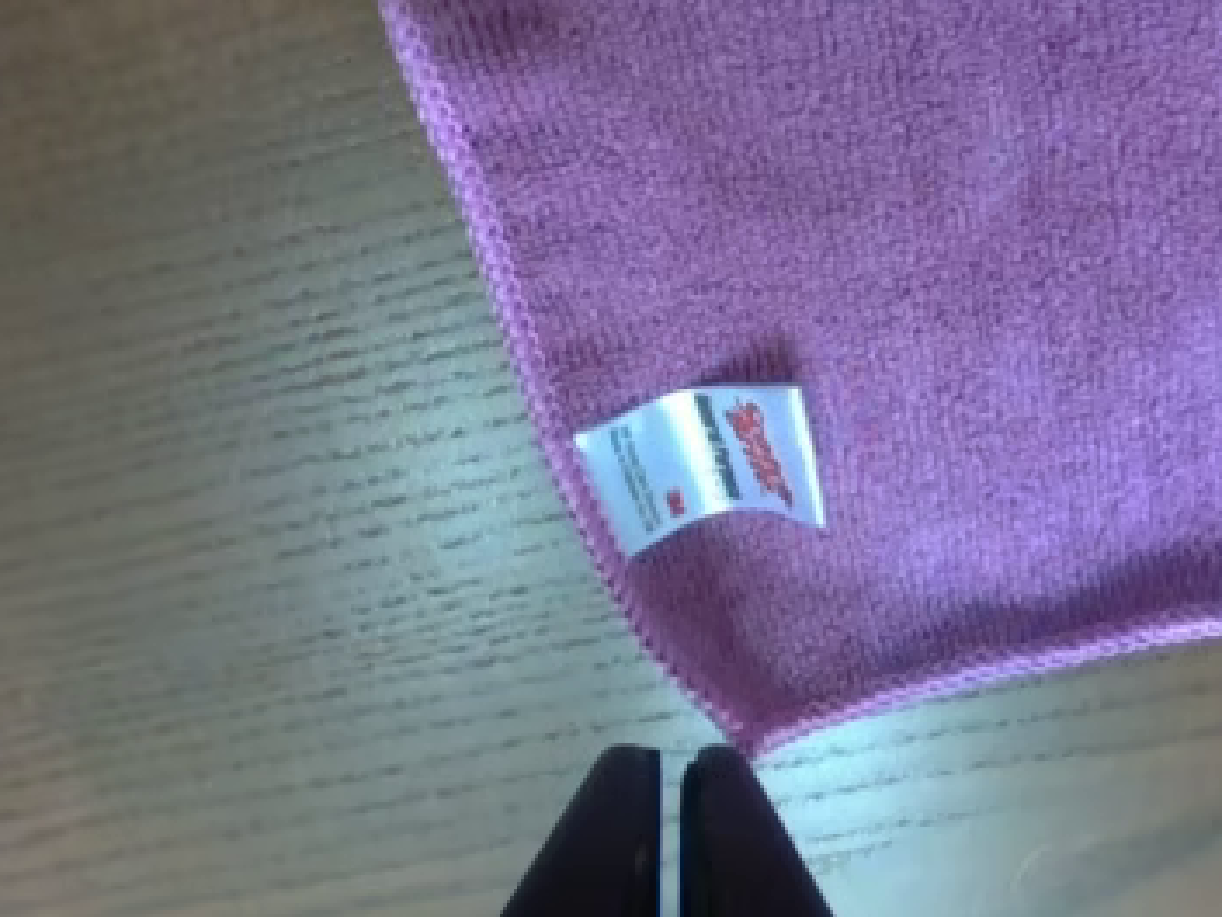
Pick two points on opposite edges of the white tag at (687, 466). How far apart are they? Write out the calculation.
Real size ~ 3.1 cm
Endpoints: (593, 481), (809, 449)
Apparent size = sqrt((809 - 593)**2 + (481 - 449)**2) = 218 px
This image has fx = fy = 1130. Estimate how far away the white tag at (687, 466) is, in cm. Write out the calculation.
Distance from the camera = focal length * real size / apparent size = 1130 * 3.1 / 218 = 16.1 cm
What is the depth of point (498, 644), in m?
0.185
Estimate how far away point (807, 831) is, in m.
0.204
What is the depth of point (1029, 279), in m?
0.157
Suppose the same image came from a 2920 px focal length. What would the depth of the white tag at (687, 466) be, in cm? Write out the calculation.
Distance from the camera = focal length * real size / apparent size = 2920 * 3.1 / 218 = 41.5 cm
